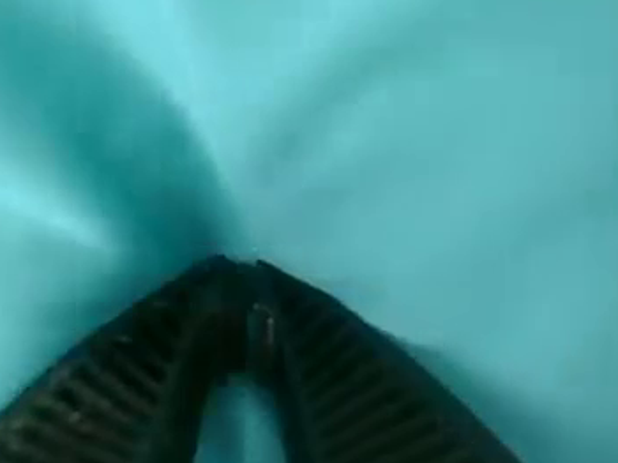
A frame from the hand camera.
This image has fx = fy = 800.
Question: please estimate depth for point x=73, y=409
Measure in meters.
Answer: approx. 0.097 metres

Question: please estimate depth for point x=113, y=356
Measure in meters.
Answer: approx. 0.105 metres

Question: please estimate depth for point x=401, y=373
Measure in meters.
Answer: approx. 0.105 metres

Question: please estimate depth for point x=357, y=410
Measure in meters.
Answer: approx. 0.100 metres

